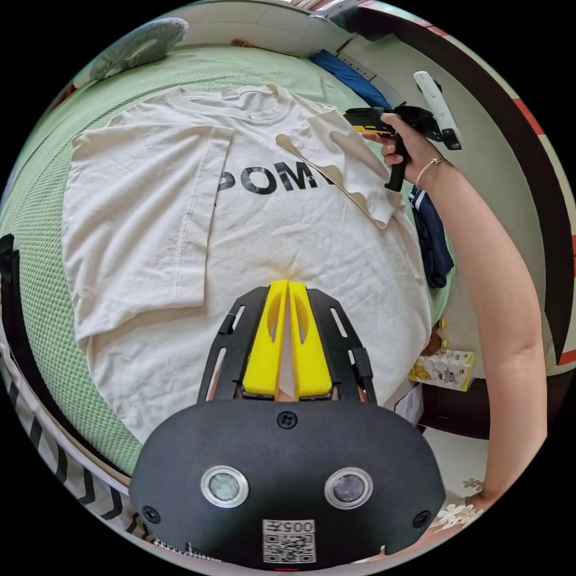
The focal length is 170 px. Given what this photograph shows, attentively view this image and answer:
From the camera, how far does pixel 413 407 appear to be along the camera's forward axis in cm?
126.9

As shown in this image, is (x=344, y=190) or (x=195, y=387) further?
(x=344, y=190)

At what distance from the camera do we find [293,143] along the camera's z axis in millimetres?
211

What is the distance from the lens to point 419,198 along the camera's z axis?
353 millimetres

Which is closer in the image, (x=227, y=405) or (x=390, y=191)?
(x=227, y=405)

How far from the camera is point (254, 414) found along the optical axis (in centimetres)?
4.7

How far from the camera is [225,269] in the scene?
0.537ft

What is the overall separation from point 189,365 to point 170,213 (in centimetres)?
15.6

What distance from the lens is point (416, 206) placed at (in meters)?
0.36

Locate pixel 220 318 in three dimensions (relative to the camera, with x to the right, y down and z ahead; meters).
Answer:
(-0.069, 0.026, 0.159)

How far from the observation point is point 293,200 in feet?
0.65

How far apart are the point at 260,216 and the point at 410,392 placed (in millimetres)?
1941

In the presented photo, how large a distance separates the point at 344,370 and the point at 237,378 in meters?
0.05

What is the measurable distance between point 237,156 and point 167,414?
1.039 feet

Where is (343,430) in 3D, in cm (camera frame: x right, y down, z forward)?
(1.8, 4.5, 4.3)

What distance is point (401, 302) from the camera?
0.28 m

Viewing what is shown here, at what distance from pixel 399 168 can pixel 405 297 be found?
23.9cm

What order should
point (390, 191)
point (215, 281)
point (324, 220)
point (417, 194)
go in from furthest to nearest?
point (417, 194) → point (390, 191) → point (324, 220) → point (215, 281)

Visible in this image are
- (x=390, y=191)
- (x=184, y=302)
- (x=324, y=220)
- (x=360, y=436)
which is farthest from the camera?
(x=390, y=191)

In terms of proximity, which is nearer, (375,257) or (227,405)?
(227,405)

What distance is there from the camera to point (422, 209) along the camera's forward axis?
0.35m

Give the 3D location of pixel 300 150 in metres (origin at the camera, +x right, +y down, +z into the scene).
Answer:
(0.017, -0.229, 0.215)

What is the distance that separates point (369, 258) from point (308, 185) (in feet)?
0.47
